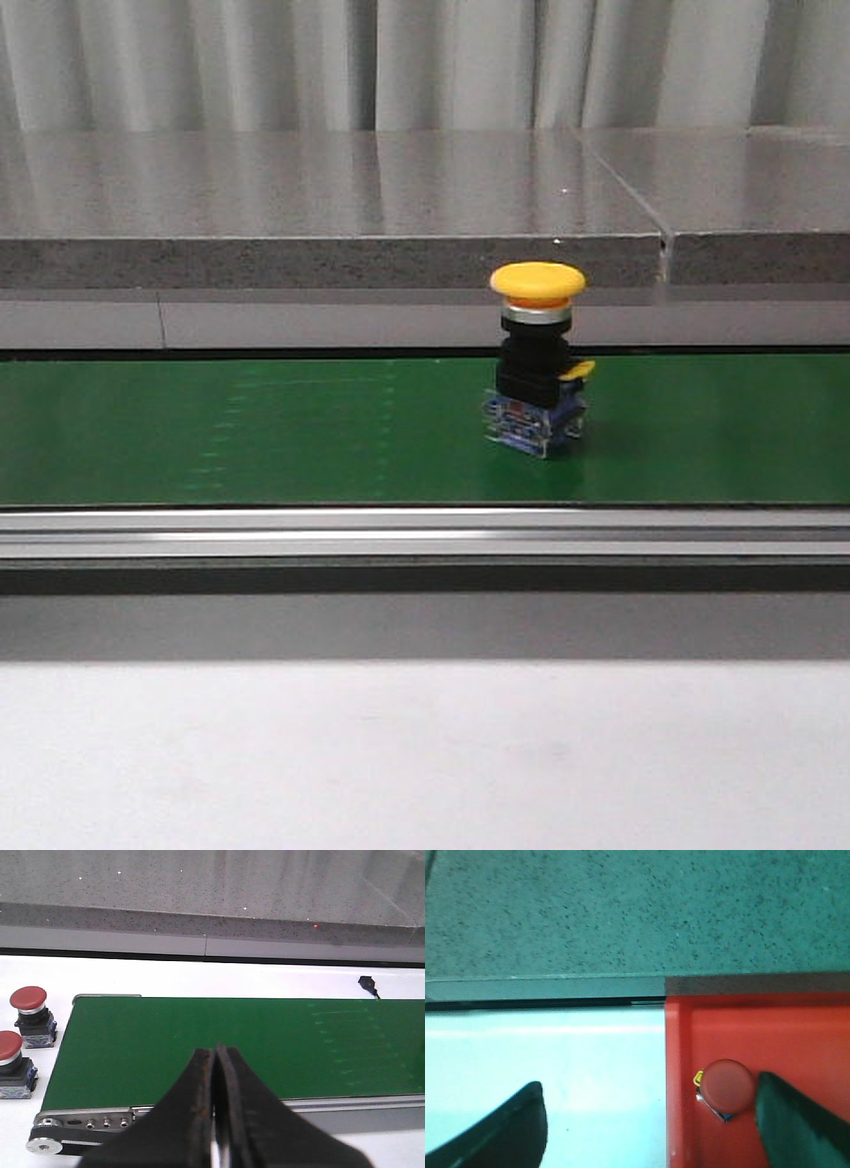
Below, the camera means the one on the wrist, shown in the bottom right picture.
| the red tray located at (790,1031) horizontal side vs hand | right |
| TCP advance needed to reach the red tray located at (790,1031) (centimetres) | 19.9 |
